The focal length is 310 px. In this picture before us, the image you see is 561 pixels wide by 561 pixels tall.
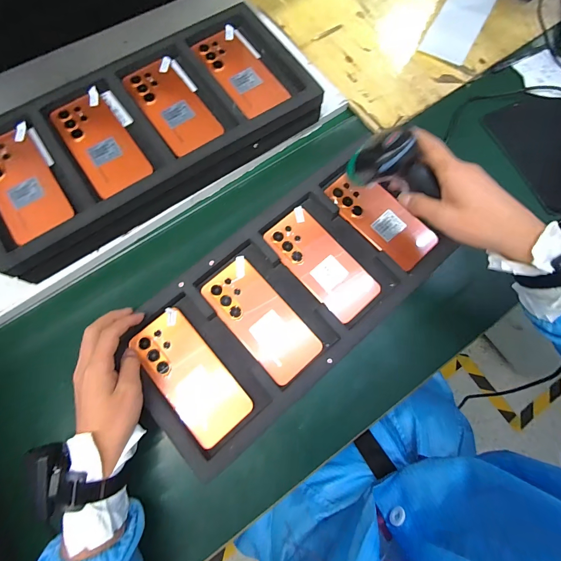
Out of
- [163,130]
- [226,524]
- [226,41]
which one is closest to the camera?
[226,524]

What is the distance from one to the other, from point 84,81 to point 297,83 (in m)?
0.31

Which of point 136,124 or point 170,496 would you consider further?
point 136,124

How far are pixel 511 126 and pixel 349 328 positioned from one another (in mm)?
462

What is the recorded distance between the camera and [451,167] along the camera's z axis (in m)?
0.33

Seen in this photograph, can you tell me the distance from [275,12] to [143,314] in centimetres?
60.2

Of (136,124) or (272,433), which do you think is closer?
(272,433)

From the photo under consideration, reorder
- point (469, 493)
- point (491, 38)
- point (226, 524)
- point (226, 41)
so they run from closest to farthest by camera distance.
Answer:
point (469, 493)
point (226, 524)
point (226, 41)
point (491, 38)

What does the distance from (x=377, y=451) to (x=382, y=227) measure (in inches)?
13.13

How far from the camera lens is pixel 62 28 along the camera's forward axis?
0.52m

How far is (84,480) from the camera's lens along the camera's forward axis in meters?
0.31

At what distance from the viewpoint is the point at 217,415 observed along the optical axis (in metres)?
0.39

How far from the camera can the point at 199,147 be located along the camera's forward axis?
0.43 meters

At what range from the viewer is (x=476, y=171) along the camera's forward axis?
32.6cm

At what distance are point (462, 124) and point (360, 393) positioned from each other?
1.564ft

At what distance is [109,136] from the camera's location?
17.12 inches

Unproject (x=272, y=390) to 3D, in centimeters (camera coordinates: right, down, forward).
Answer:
(-1.0, 13.6, 38.4)

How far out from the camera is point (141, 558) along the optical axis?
0.35m

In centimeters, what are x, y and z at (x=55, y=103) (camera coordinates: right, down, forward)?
(-31.6, -24.8, 43.6)

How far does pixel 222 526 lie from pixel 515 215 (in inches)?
18.65

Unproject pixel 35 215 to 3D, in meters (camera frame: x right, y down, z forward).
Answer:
(-0.311, -0.082, 0.395)

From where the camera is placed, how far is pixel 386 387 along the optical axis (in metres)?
0.41

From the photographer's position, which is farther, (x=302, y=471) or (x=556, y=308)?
(x=302, y=471)
